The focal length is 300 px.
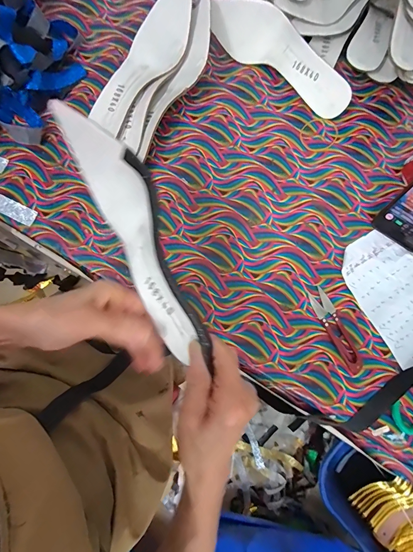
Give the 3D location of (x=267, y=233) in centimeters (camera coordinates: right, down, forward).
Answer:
(8.7, -6.1, 43.4)

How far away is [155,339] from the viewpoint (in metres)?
0.32

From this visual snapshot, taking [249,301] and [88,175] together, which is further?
[249,301]

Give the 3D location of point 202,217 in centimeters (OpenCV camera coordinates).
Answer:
(-0.6, -8.5, 43.9)

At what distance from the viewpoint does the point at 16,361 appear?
47.2 cm

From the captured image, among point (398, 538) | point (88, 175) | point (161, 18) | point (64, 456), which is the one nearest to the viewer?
point (88, 175)

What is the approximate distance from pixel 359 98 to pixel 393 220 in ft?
0.69

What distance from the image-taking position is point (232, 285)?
0.42 m

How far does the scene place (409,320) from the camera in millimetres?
413

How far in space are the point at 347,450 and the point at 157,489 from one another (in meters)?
0.81

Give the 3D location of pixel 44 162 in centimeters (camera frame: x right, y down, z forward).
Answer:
(-24.3, -16.9, 45.4)

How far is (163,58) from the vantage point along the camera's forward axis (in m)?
0.44

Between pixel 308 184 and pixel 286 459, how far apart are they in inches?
36.95

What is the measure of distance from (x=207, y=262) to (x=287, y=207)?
142mm

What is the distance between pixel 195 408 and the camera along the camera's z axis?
252mm

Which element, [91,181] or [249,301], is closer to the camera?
[91,181]

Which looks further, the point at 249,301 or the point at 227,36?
the point at 227,36

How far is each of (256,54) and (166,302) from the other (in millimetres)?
428

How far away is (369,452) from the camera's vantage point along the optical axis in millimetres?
455

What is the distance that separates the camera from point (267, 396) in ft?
1.58

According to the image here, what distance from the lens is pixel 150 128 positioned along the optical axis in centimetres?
43.1

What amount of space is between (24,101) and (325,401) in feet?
1.97

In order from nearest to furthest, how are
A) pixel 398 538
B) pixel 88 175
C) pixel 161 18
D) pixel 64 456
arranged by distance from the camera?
pixel 88 175 → pixel 64 456 → pixel 161 18 → pixel 398 538
